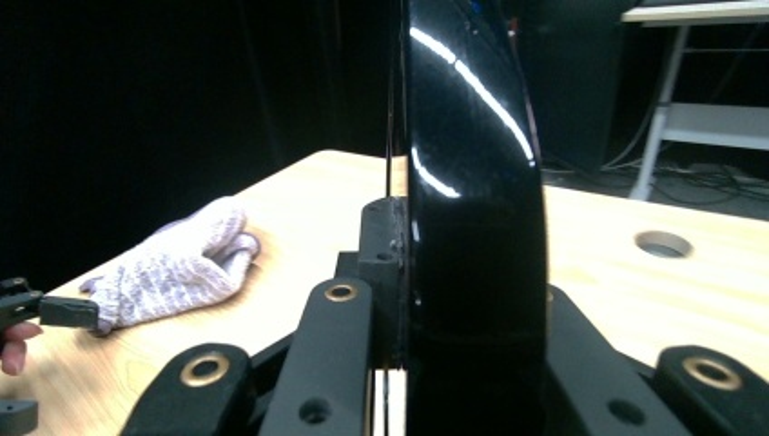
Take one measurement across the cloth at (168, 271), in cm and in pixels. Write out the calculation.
Physical span ~ 7.9 cm
Edge pixels: (151, 237), (189, 310)
Span in pixels = sqrt((189 - 151)**2 + (310 - 237)**2) = 82 px
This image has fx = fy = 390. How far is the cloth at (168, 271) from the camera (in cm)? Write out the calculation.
Depth = focal length * physical span / span in pixels = 390 * 7.9 / 82 = 37.6 cm
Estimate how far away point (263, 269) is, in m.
0.432
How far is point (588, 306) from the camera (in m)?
0.333
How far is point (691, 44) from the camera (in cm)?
135.9
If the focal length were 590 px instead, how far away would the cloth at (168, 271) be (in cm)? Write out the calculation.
Depth = focal length * physical span / span in pixels = 590 * 7.9 / 82 = 56.8 cm
